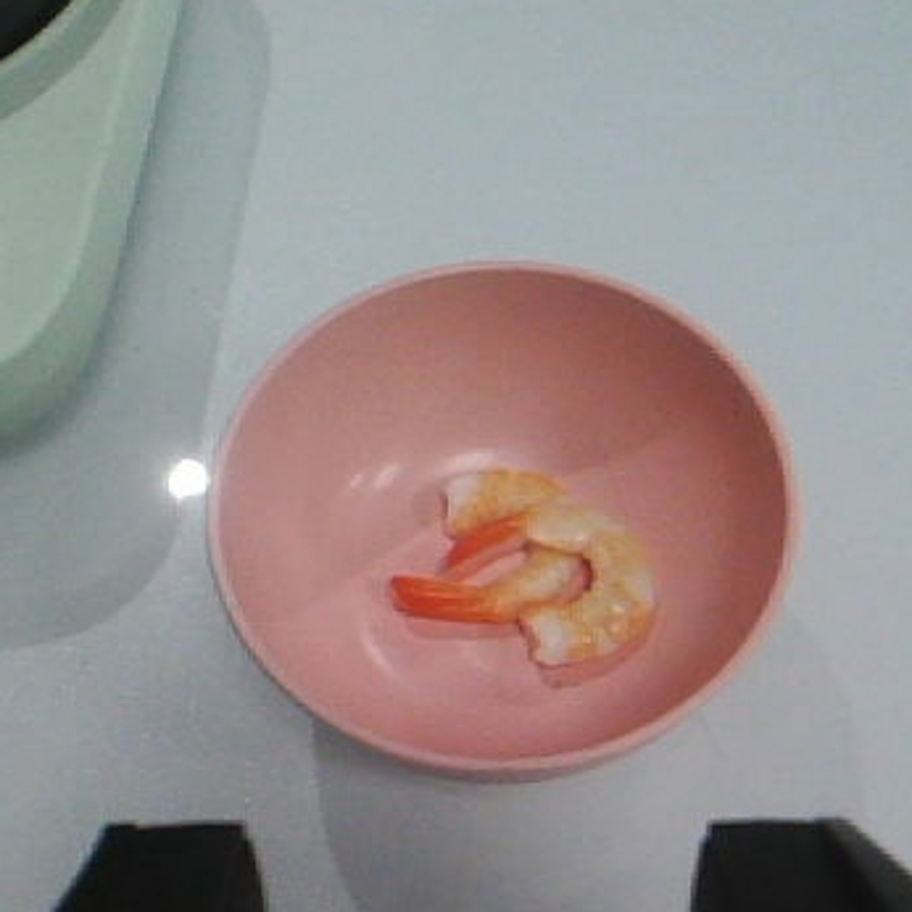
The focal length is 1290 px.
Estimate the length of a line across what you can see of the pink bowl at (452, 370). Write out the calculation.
True span: about 13.2 cm
Edge pixels: (212, 520), (792, 520)
Span in the image = 792 - 212 = 580 px
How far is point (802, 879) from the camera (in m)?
0.102
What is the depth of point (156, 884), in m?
0.102
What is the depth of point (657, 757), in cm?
33.2
